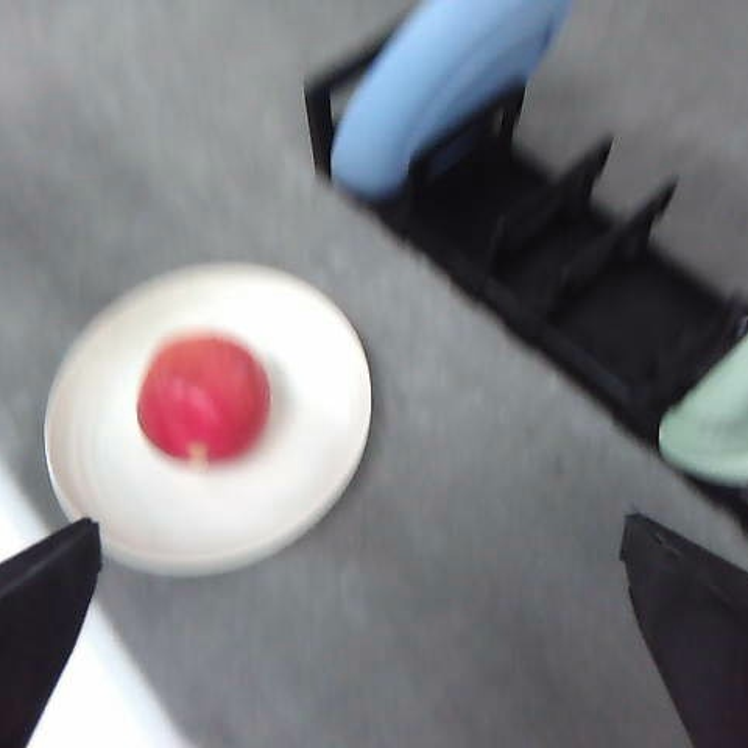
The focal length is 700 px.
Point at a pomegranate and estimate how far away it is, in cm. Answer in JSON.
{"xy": [201, 398], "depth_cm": 38.6}
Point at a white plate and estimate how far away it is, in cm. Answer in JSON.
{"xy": [303, 452], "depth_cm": 44.4}
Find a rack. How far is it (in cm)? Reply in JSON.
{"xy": [583, 298], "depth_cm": 48.3}
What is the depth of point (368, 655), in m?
0.384
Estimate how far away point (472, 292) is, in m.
0.490
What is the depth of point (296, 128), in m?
0.594
